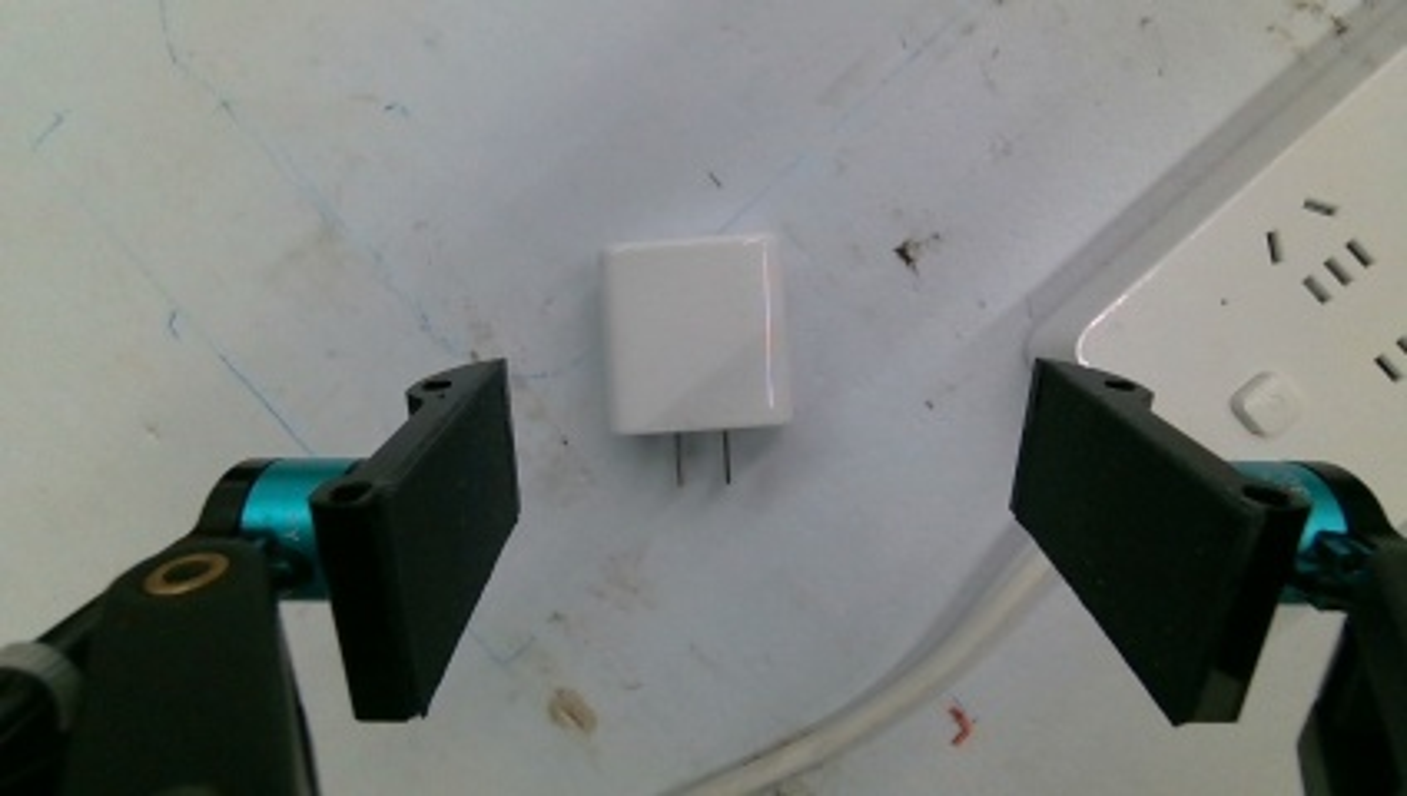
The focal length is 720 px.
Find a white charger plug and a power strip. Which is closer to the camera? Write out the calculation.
White charger plug: at (695, 336), depth ≈ 19.4 cm
Power strip: at (1262, 313), depth ≈ 17.0 cm
Comparison: 17.0 < 19.4
Answer: power strip
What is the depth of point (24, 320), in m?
0.215
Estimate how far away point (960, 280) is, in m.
0.202
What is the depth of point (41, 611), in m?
0.217
